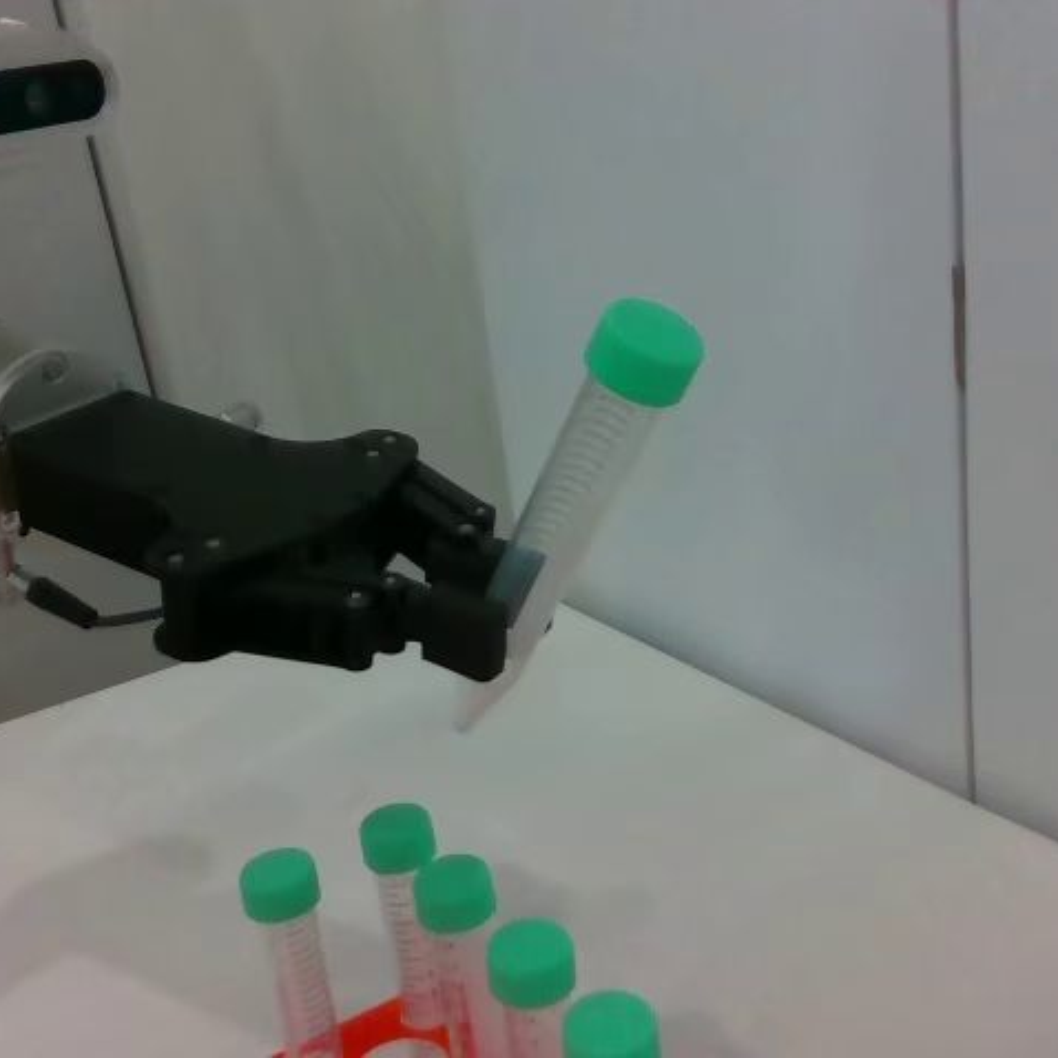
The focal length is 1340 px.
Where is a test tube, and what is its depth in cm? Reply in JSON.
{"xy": [532, 952], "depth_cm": 31.5}
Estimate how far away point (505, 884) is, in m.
0.571
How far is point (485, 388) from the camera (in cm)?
125.0
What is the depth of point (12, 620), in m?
2.207
